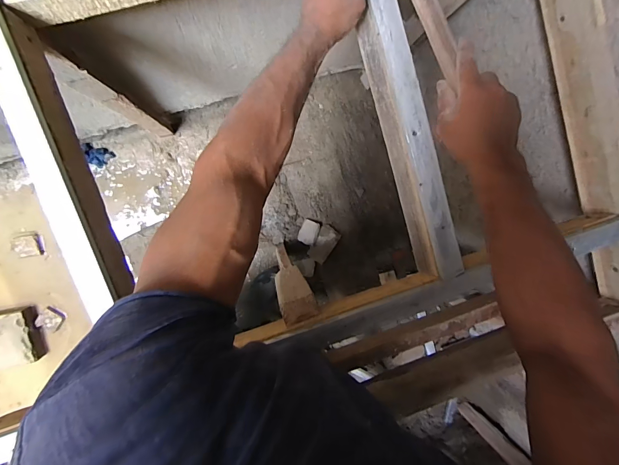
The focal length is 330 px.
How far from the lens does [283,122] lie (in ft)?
1.282

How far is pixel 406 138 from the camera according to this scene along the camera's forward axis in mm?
487

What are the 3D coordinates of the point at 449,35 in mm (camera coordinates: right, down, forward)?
(175, -247, 418)

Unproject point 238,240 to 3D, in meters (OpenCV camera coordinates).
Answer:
(-0.063, 0.007, 0.294)

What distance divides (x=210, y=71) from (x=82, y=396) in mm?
891

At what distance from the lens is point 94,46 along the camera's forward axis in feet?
2.134

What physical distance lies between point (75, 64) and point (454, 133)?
2.038ft

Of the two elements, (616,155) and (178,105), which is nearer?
(616,155)

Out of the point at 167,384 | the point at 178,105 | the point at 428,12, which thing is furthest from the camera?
the point at 178,105

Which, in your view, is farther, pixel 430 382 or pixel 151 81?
pixel 151 81

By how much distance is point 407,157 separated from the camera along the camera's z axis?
19.62 inches

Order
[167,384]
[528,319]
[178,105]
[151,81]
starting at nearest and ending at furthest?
[167,384]
[528,319]
[151,81]
[178,105]

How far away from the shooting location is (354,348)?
786 millimetres

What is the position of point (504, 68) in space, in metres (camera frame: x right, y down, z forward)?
(0.428, -0.361, 0.734)

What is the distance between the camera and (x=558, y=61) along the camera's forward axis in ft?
1.873

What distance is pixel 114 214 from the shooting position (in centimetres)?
134.1

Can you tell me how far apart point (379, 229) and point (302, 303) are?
2.971 feet

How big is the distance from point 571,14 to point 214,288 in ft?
2.232

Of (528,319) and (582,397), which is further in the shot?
(528,319)

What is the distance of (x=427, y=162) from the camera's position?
48.6 cm

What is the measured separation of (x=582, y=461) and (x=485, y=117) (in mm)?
335

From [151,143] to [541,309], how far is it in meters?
1.349

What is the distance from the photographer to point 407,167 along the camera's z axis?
50.6 centimetres
